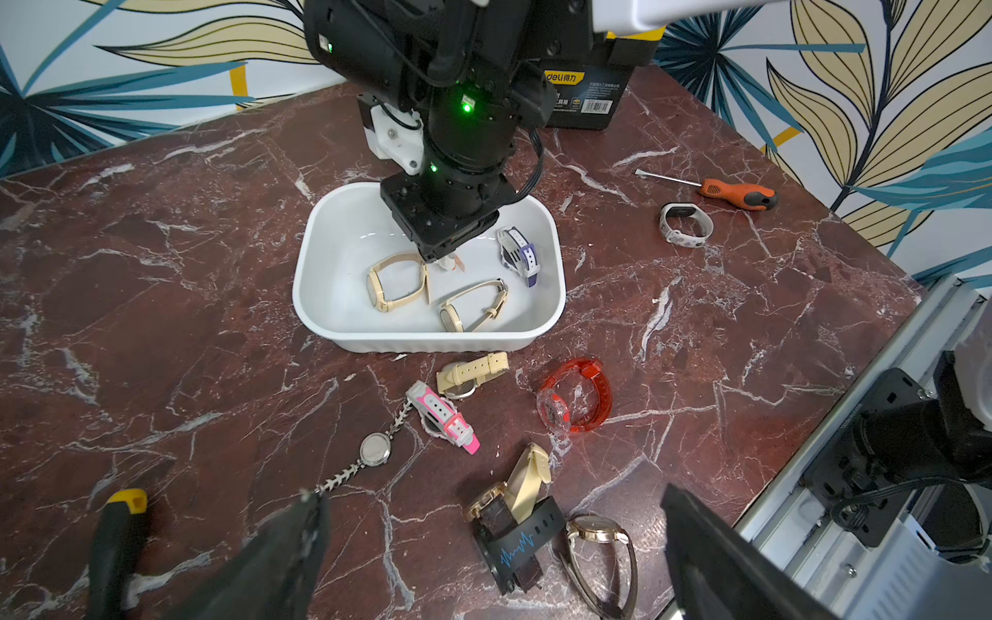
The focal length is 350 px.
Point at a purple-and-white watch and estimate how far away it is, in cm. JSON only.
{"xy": [517, 254], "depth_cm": 39.5}
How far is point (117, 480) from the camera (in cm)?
28.3
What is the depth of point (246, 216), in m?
0.404
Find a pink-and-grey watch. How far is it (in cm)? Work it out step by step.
Location: (446, 415)
Edge pixels: (412, 384), (466, 450)
Size in pixels = sqrt((466 - 412)^2 + (450 - 384)^2) = 85 px
Actual size: about 7.2 cm
Depth = focal length * actual size / size in pixels = 350 * 7.2 / 85 = 29.6 cm
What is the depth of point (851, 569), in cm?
31.1
